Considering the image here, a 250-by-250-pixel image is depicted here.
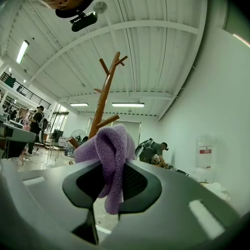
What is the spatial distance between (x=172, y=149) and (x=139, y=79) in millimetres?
2392

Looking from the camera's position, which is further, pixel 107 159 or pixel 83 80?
pixel 83 80

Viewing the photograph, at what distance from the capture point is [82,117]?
4505 millimetres

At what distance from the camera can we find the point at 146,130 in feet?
12.915

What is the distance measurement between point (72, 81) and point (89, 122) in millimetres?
2850

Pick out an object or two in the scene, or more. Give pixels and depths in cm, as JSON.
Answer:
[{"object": "cloth", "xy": [112, 159], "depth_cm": 7.9}, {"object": "pole", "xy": [100, 107], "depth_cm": 28.1}]

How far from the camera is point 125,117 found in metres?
4.276

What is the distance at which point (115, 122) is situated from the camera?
439.1 centimetres

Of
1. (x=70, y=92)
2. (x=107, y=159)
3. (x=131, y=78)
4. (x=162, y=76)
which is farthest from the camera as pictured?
(x=70, y=92)

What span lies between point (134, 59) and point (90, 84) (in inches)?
64.45

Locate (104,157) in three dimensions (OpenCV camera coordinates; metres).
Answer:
(-0.023, 0.036, 0.077)

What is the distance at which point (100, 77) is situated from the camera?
1.918 metres

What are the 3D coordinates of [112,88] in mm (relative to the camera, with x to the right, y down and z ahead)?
(-406, -1270, 2337)

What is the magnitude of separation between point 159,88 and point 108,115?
3213 millimetres

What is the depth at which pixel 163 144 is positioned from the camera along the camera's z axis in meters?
2.084

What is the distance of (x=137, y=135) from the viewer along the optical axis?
13.093 feet

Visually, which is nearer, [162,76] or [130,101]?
[162,76]

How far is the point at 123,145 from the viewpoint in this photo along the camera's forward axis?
0.268ft
